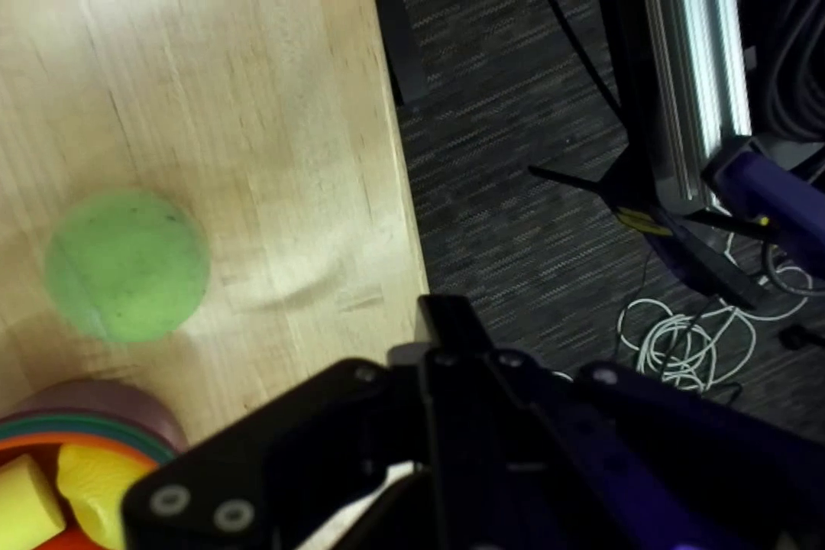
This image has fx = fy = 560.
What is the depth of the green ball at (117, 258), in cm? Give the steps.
Real size ≈ 7.0 cm
Endpoints: (70, 211), (181, 321)
Size in the image = √((181 − 70)² + (321 − 211)²) = 156 px
Distance from the camera = focal length × real size ÷ size in the image = 560 × 7.0 ÷ 156 = 25.1 cm
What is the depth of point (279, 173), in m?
0.265
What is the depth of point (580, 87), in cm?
130.4
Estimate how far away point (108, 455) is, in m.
0.230
